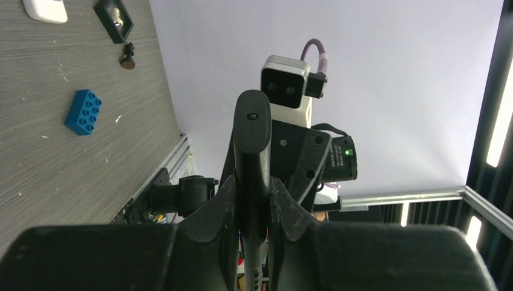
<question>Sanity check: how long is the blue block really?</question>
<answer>Roughly 68 mm.</answer>
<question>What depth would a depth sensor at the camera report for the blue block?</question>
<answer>Roughly 381 mm.</answer>
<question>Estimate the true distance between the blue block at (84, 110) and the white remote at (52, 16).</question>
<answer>Roughly 128 mm.</answer>
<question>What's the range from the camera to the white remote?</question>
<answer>Roughly 347 mm.</answer>
